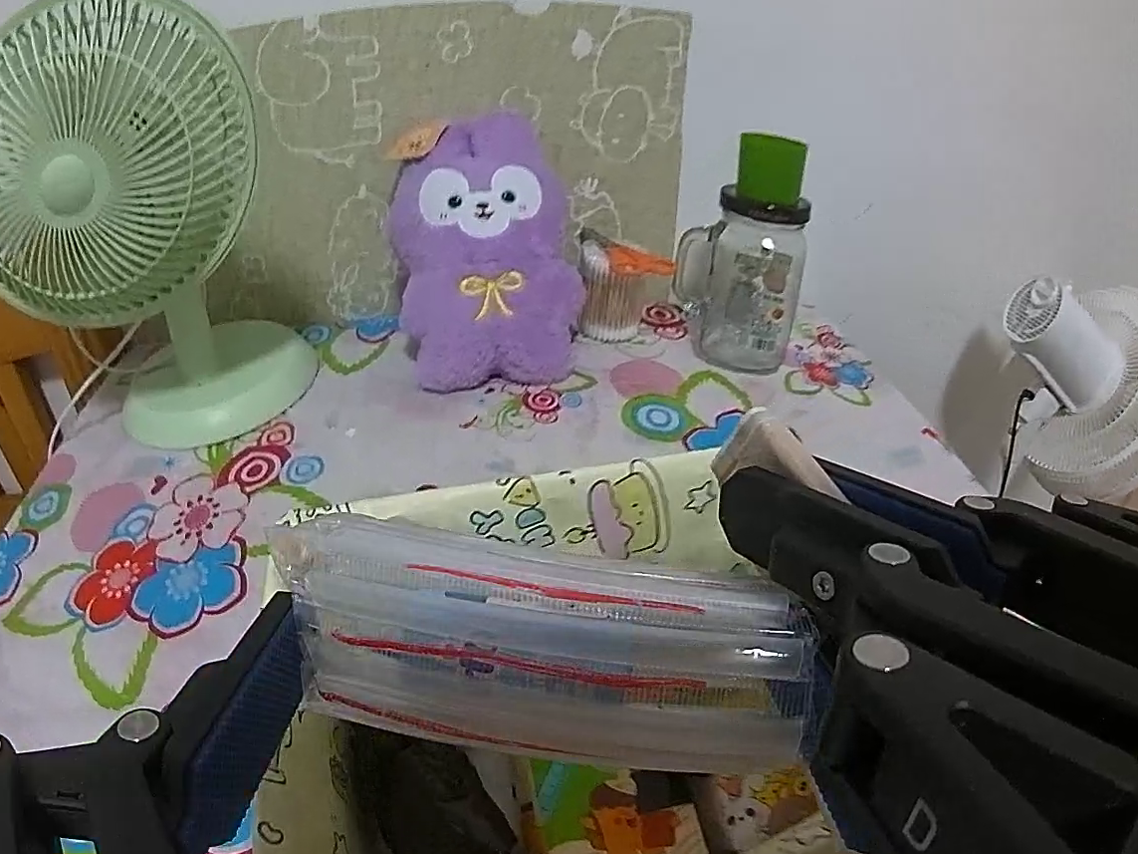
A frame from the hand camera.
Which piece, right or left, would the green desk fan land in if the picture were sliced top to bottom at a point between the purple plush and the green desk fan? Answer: left
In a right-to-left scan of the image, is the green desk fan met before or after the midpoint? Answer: after
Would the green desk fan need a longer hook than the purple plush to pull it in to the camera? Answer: no
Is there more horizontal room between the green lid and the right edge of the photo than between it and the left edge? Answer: no
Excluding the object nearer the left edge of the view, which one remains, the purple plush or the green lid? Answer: the green lid
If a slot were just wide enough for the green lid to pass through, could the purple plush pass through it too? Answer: no
